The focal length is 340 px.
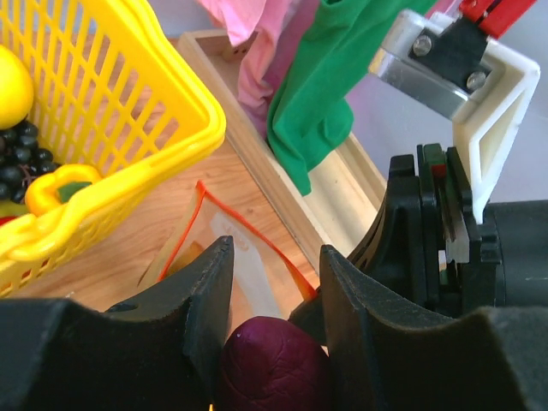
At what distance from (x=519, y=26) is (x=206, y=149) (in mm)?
522

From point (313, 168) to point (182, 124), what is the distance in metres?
0.409

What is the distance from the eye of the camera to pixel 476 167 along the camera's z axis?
11.1 centimetres

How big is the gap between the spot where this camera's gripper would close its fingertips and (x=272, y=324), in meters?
0.041

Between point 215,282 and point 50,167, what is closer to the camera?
point 215,282

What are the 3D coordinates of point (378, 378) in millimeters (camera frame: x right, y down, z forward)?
(19, 33, 65)

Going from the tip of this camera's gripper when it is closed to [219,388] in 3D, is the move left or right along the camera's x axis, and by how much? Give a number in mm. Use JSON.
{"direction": "left", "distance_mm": 18}

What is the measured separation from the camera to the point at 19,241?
141 millimetres

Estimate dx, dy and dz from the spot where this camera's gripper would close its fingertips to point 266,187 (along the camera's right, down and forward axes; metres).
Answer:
(-0.019, -0.053, 0.388)

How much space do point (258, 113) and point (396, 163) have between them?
0.420m

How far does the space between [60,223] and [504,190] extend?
627 mm

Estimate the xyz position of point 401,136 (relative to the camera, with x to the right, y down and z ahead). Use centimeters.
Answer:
(23.6, -13.9, 64.5)

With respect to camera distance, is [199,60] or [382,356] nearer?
[382,356]

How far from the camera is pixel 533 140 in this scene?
0.508 m

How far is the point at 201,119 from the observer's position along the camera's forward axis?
9.33 inches

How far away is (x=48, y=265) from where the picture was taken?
0.290 meters

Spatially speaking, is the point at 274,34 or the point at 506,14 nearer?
the point at 506,14

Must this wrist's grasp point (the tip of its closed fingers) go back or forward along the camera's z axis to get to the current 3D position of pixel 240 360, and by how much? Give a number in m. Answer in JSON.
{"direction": "back", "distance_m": 0.044}

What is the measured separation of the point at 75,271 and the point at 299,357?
34.2 centimetres

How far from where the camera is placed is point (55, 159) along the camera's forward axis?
1.238ft

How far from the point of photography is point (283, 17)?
0.362 meters

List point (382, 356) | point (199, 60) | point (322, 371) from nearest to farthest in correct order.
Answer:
point (382, 356)
point (322, 371)
point (199, 60)

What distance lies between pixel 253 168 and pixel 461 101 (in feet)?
1.452

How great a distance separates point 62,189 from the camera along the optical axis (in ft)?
1.022

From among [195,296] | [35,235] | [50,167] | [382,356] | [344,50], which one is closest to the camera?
[382,356]

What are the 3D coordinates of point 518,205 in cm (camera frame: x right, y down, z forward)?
(9.8, -0.1, 13.6)

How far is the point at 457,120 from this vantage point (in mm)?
115
